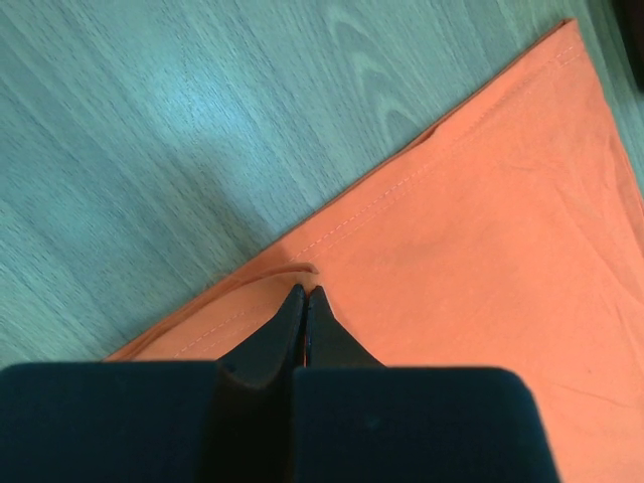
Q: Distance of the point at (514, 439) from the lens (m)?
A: 0.03 m
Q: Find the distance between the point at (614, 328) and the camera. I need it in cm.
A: 27 cm
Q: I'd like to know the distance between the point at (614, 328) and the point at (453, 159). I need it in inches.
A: 7 in
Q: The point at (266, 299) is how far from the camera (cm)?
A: 19 cm
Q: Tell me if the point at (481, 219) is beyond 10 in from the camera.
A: no
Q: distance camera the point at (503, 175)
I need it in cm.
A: 21 cm
